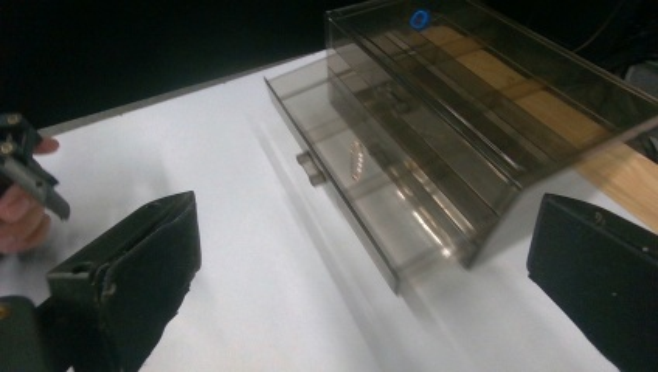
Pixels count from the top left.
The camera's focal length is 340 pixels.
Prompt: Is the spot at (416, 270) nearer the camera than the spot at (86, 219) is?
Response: Yes.

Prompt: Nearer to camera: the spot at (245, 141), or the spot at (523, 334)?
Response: The spot at (523, 334).

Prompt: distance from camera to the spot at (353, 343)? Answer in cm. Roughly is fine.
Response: Roughly 23 cm.

